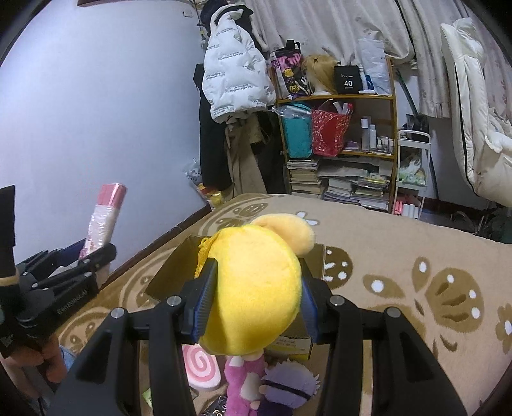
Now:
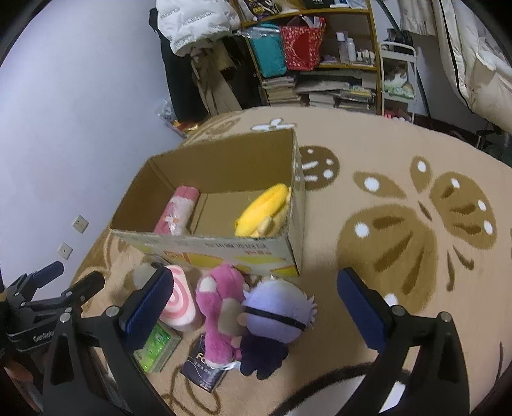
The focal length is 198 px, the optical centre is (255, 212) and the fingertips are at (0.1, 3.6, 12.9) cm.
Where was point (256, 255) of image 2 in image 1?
[282, 345]
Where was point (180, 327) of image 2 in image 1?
[200, 388]
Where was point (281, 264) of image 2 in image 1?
[299, 352]
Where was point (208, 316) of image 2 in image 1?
[233, 384]
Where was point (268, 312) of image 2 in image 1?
[284, 385]
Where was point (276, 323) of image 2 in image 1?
[288, 393]
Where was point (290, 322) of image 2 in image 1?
[300, 393]
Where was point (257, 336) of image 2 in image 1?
[271, 401]
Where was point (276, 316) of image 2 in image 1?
[289, 389]
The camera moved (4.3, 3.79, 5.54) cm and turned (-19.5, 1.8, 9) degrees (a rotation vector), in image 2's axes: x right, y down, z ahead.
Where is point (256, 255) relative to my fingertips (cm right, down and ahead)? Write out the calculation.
In image 1: (282, 345)
Lens distortion: too large to triangulate
Depth: about 17.9 cm
Right of the camera = (x - centre x) * depth / focal length = (256 - 255) * 17.9 / 198 = 0.1 cm
Down from the camera = (y - centre y) * depth / focal length = (255 - 212) * 17.9 / 198 = 3.9 cm
Offset = (right, down, depth) - fingertips = (0.1, 3.9, 17.9) - (0.1, 3.6, 12.9) = (0.0, 0.3, 5.0) cm
Between the fingers? no
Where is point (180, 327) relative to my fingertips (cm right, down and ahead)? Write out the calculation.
In image 1: (200, 388)
Lens distortion: too large to triangulate
Depth: about 19.2 cm
Right of the camera: about -8.9 cm
Down from the camera: about 13.6 cm
Offset = (right, down, depth) - fingertips = (-8.9, 13.6, 19.2) - (0.1, 3.6, 12.9) = (-9.0, 10.0, 6.3) cm
Between the fingers? no
